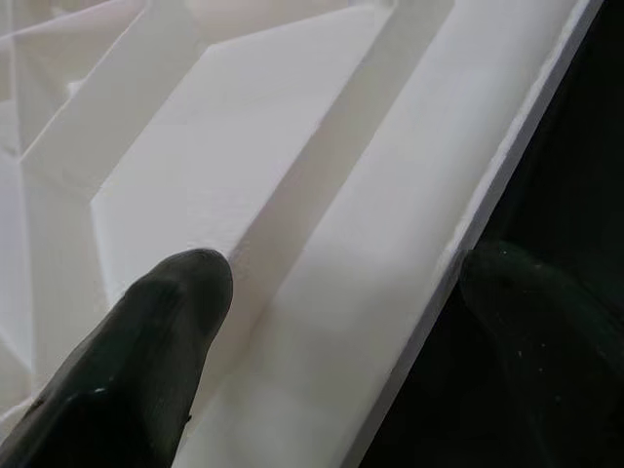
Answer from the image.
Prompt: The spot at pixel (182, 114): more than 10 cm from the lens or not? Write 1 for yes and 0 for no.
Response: 1

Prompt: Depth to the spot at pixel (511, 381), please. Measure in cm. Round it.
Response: Around 8 cm.

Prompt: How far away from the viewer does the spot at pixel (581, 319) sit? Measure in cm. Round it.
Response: Around 6 cm.

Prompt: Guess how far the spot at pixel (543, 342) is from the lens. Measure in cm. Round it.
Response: Around 7 cm.

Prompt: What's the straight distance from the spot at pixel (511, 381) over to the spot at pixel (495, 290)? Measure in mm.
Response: Around 18 mm.

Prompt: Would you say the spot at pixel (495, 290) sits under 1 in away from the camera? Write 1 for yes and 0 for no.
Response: 0

